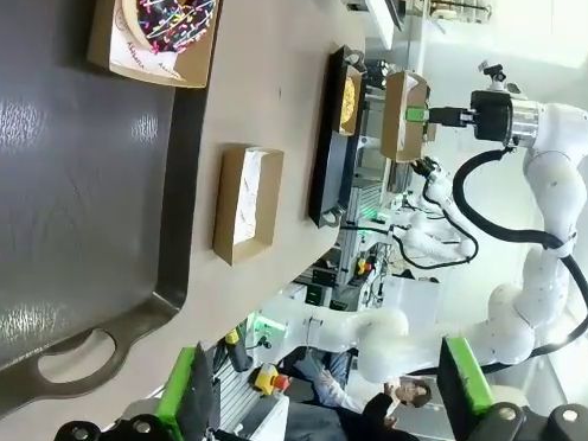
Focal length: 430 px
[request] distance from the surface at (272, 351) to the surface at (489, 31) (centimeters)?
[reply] Approximately 415.0 centimetres
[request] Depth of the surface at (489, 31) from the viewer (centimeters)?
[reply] Approximately 386.2 centimetres
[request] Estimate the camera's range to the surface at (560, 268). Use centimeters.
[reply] Approximately 63.2 centimetres
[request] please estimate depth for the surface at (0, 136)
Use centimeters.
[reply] Approximately 21.7 centimetres
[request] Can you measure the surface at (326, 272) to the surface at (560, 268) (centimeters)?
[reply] Approximately 214.3 centimetres
